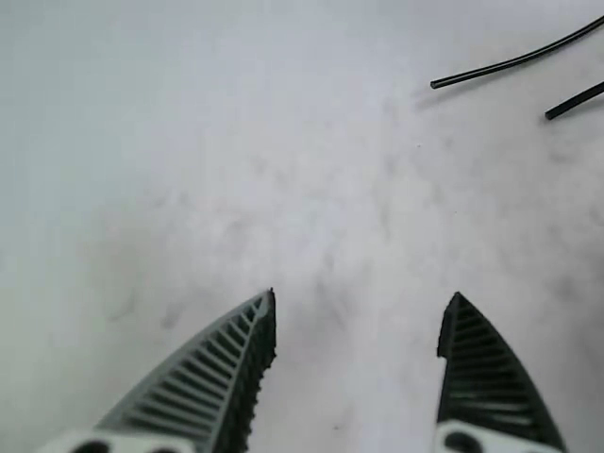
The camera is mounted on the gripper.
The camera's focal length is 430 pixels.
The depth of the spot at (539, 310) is 5.8 in.
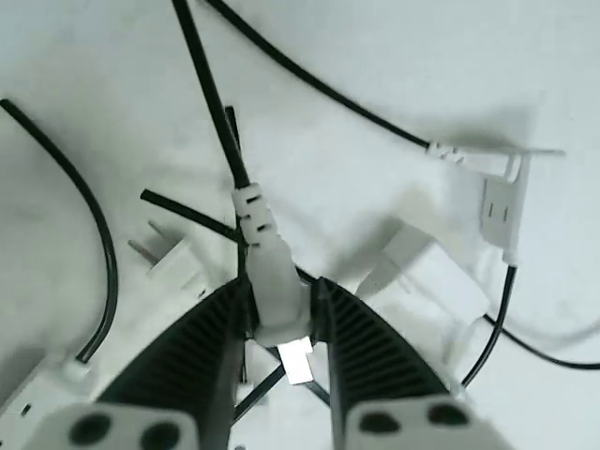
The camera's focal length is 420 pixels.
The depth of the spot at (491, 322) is 9.2 in.
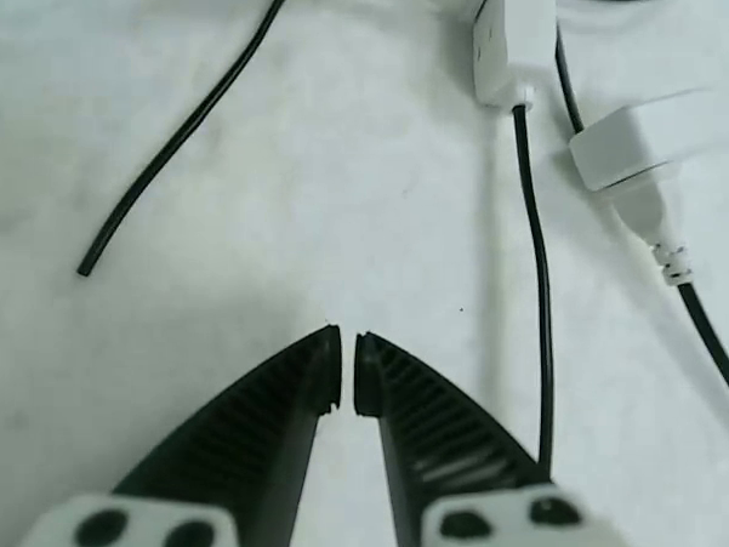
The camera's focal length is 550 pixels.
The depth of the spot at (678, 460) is 6.8 in.
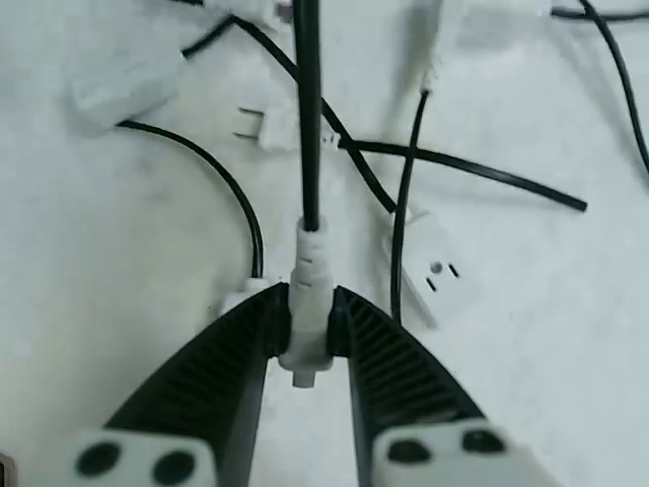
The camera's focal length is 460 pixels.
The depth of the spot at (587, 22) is 9.4 in.
